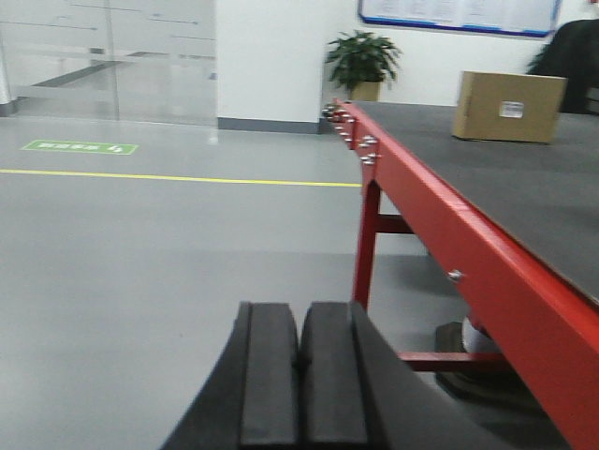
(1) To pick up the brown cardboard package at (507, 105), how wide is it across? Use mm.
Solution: 134
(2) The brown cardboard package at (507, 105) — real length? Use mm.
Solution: 215
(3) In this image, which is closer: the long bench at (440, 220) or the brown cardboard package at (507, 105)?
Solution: long bench
